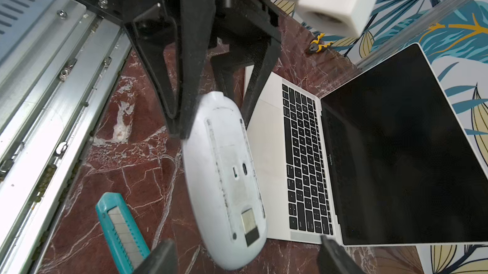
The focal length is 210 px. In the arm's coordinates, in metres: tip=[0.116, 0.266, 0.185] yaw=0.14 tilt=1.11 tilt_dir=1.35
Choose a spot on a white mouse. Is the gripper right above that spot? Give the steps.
White mouse: pixel (222, 182)
Where the gripper would land: (211, 252)
Gap right in the image: about -0.001 m
Gap up in the image: about 0.035 m
Image right, in the arm's axes = (cos(yaw), sin(yaw)) = (cos(0.14), sin(0.14)) = (0.990, 0.140)
Image up, in the arm's axes = (-sin(yaw), cos(yaw)) = (-0.140, 0.990)
Move = gap right * image right + gap up * image up = -0.001 * (0.990, 0.140) + 0.035 * (-0.140, 0.990) = (-0.006, 0.035) m
Goal = tip + move = (0.116, 0.266) + (-0.006, 0.035) = (0.110, 0.301) m
Length of the move = sqrt((-0.006)^2 + 0.035^2) = 0.036 m
Lined up (within 0.02 m)? 0.036 >= 0.02, so no
